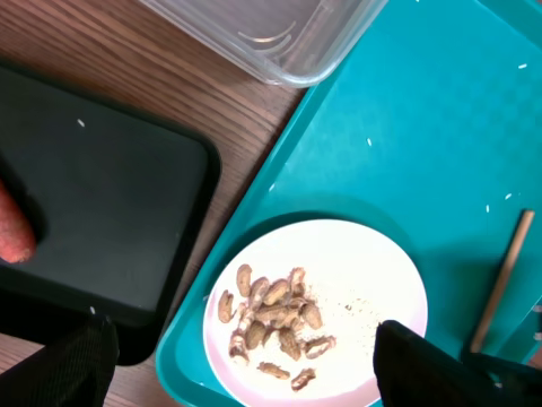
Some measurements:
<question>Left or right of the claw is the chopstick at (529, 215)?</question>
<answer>Right.</answer>
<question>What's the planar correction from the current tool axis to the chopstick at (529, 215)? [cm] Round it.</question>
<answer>24 cm right, then 7 cm down.</answer>
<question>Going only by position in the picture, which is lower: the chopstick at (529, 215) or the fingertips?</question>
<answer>The fingertips.</answer>
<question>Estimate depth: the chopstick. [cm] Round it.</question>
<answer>31 cm.</answer>
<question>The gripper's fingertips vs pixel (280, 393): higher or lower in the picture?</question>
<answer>Higher.</answer>
